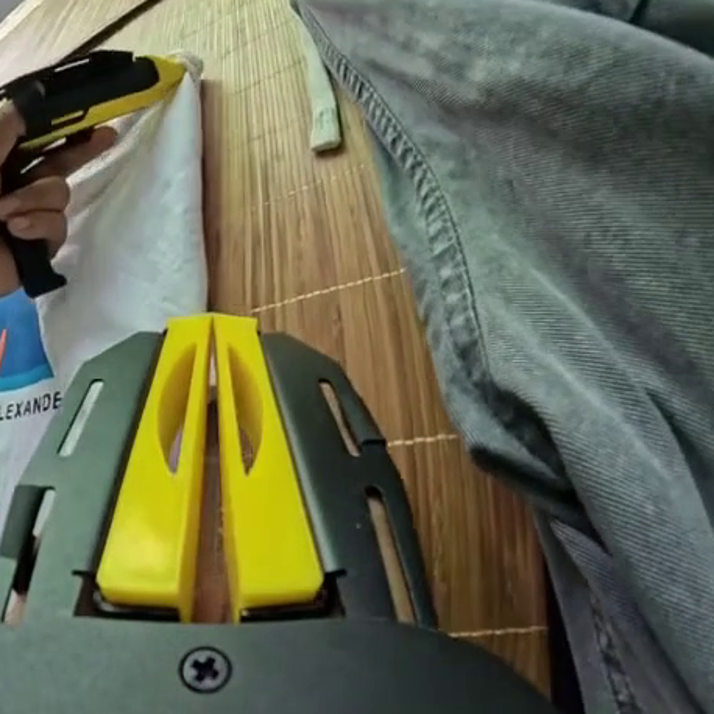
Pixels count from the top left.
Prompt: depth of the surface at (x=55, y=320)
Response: 22.4 cm

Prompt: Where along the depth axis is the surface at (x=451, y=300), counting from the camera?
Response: 12.8 cm

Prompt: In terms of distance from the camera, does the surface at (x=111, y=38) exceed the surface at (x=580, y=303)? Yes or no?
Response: yes

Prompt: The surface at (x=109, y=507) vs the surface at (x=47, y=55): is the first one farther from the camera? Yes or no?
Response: no

